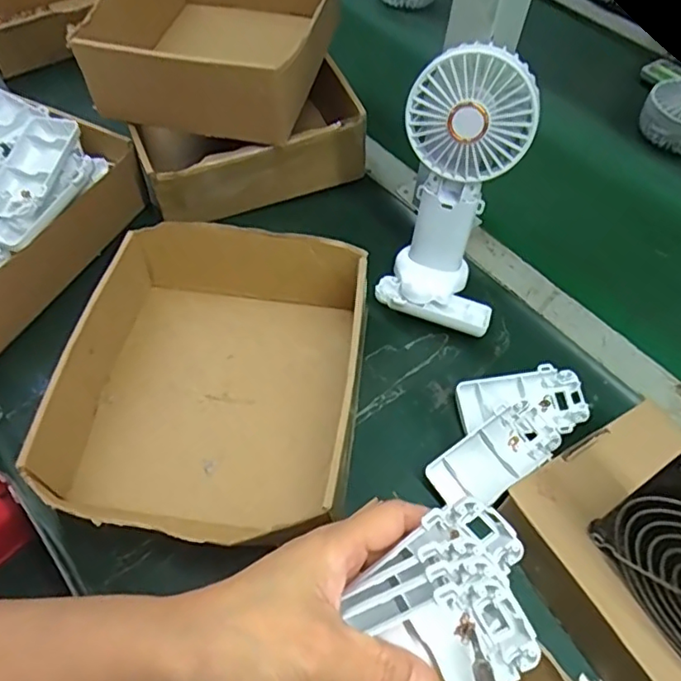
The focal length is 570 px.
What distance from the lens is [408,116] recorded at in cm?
40.1

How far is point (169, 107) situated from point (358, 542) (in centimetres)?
38.1

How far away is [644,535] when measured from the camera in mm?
290

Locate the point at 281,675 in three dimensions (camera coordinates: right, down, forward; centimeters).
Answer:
(-2.4, 13.4, 22.7)

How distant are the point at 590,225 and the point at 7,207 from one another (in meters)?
0.516

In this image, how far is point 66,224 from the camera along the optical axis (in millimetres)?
450

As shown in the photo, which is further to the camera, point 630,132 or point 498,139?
point 630,132

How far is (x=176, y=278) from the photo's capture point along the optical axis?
1.578 feet

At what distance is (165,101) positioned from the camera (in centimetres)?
46.2

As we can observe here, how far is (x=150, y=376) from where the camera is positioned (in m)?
0.446

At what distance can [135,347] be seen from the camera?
1.512ft

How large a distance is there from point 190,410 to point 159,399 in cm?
2.8

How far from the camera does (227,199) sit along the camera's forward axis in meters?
0.521

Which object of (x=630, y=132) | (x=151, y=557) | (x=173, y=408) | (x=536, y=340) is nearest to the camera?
(x=151, y=557)

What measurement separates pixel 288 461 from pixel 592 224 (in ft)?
1.250

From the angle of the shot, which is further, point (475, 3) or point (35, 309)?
point (35, 309)

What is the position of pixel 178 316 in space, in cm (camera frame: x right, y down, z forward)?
(-13.5, -2.0, 47.4)

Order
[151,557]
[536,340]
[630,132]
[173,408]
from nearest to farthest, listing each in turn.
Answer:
[151,557]
[173,408]
[536,340]
[630,132]

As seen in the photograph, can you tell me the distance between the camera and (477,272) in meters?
0.502

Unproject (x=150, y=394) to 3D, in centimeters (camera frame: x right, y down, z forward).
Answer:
(-14.5, 4.1, 43.6)

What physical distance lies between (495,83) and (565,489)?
0.261 m

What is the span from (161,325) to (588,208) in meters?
0.414

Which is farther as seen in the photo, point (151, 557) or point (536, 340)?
point (536, 340)
